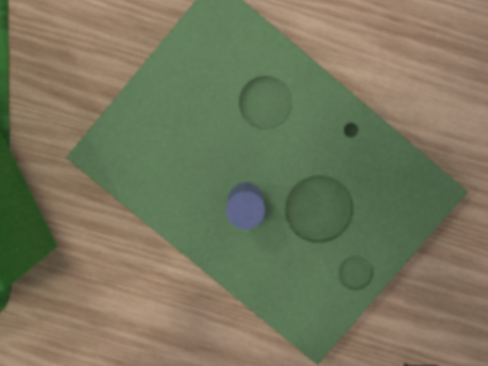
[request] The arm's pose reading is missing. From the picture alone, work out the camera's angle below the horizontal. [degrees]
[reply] 82
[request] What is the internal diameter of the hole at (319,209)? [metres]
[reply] 0.03
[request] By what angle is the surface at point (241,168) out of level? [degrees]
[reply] 0
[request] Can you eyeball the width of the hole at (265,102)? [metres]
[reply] 0.02
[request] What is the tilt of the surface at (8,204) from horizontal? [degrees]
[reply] 90
